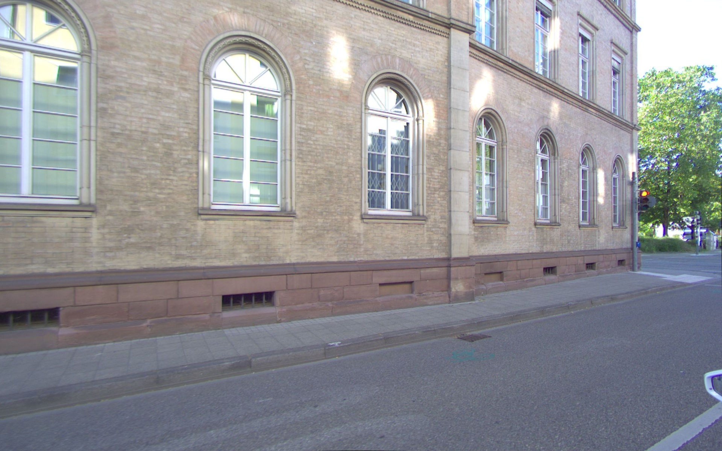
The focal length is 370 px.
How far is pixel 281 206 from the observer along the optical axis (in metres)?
6.49

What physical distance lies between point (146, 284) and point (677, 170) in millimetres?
43527

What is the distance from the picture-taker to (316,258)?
6.68 metres

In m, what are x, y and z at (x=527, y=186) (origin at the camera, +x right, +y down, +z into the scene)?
(4.77, -1.15, 10.80)

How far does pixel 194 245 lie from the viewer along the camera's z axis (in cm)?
573

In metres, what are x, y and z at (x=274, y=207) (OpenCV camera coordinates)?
(-1.58, -0.35, 6.52)

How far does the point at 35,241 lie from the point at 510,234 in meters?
9.97

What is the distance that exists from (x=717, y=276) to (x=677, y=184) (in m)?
27.7

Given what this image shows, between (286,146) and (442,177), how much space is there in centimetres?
352

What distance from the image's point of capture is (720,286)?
1112 cm

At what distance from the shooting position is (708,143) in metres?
29.6

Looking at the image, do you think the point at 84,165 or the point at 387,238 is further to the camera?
the point at 387,238

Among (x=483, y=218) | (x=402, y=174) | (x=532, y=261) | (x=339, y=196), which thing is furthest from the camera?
(x=532, y=261)

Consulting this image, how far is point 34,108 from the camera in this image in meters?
5.32

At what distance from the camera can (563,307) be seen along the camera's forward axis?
26.8 feet

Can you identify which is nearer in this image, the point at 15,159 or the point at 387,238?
the point at 15,159

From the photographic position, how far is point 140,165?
5377 mm

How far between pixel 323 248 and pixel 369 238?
980 millimetres

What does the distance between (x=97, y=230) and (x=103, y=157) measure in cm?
99

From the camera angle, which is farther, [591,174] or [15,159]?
[591,174]

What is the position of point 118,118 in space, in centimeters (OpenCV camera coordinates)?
(-347, -149, 523)

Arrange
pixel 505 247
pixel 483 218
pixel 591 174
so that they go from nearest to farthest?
pixel 483 218 → pixel 505 247 → pixel 591 174

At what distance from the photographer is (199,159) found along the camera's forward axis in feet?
18.9
